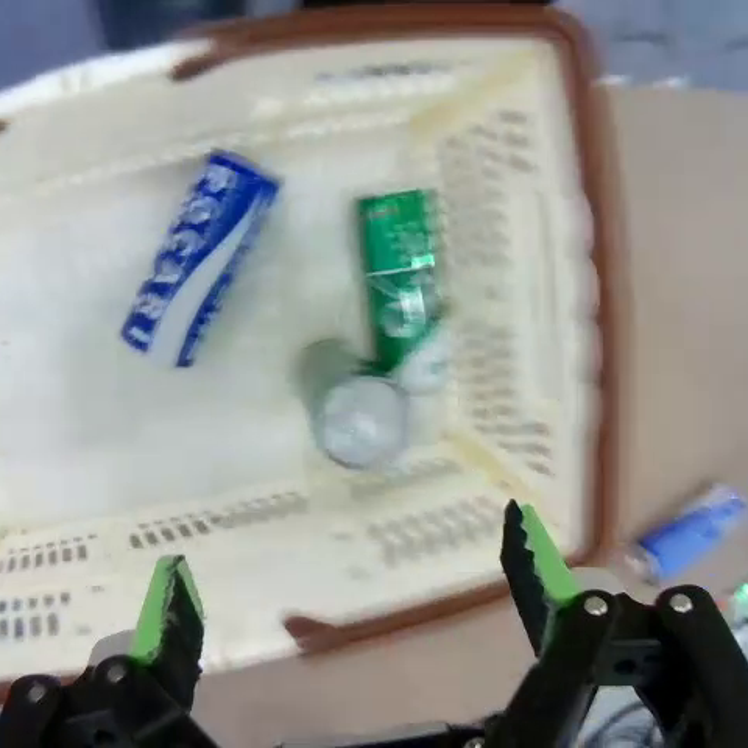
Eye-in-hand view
Which is horizontally closer to the image's left edge, the blue can near (198, 259) or the green can near (393, 267)?
[A] the green can [B] the blue can
B
To move the basket near (513, 203) toward the middle of the image, do I slide it right or left?
[A] left [B] right
A
If the camera pans left, will the blue can near (198, 259) drift toward the middle of the frame?
[A] no [B] yes
B
